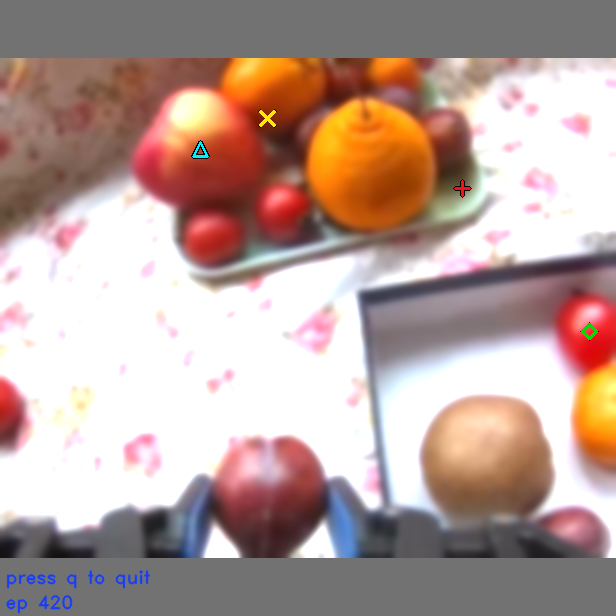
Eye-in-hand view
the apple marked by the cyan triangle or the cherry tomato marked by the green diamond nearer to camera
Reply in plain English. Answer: The cherry tomato is closer.
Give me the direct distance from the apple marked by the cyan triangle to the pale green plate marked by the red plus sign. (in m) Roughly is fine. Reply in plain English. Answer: The distance is about 0.15 metres.
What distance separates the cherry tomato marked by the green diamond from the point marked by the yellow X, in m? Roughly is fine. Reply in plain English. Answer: It's about 0.22 metres.
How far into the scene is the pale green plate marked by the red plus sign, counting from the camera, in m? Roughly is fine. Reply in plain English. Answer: It's 0.28 metres away.
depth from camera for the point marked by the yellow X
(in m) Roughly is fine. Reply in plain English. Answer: Roughly 0.30 metres.
